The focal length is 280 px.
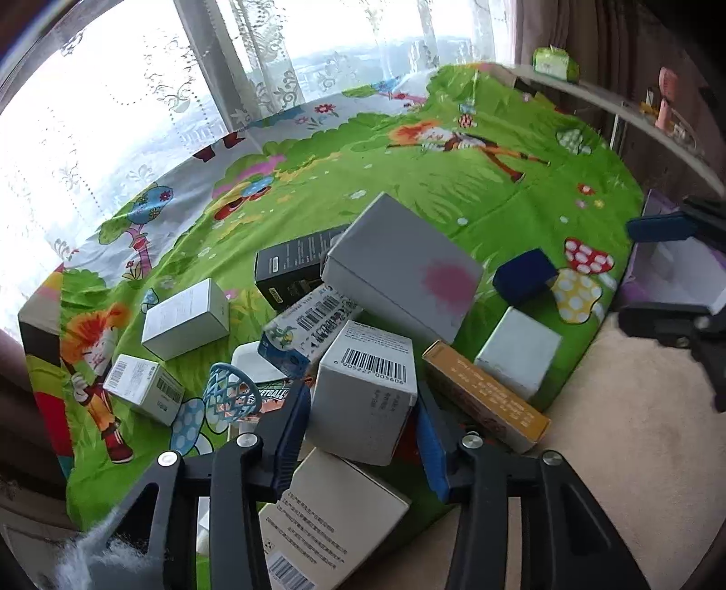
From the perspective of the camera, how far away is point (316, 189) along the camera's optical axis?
13.08 inches

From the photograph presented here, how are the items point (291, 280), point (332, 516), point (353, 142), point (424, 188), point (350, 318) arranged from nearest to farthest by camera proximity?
point (332, 516) < point (350, 318) < point (291, 280) < point (424, 188) < point (353, 142)

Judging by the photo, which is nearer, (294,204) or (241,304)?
(241,304)

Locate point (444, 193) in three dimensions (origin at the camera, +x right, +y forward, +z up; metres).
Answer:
(0.095, 0.277, 0.132)

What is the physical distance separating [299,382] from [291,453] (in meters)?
0.033

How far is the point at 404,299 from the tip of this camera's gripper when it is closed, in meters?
0.055

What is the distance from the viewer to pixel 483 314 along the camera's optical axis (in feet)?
0.621

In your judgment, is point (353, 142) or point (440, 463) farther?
point (353, 142)

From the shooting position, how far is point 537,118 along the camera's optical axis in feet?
1.024

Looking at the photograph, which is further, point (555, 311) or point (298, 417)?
point (555, 311)

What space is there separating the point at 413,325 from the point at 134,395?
0.693 ft

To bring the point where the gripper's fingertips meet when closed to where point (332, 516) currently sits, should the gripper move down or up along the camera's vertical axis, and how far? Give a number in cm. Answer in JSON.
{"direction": "down", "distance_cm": 4.9}

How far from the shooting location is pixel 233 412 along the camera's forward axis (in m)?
0.130

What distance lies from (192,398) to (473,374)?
211 mm

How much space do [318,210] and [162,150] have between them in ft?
1.289

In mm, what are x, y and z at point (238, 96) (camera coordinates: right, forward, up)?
(-238, 396, 433)

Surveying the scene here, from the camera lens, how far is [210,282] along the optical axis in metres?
0.217

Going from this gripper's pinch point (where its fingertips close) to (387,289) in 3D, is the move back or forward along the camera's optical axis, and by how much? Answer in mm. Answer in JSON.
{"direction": "forward", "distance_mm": 22}

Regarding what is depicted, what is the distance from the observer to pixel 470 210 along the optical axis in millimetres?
253

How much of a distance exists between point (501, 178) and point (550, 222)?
0.089m

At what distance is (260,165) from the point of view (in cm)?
42.5

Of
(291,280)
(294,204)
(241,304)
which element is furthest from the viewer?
(294,204)

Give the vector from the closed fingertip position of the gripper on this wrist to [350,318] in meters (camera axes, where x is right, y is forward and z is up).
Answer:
(-0.005, 0.043, 0.032)

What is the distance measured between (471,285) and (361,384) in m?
0.109

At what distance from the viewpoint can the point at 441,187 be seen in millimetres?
284

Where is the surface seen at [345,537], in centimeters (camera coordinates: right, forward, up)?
(-0.5, 8.8, -9.1)

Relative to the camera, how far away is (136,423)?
181 millimetres
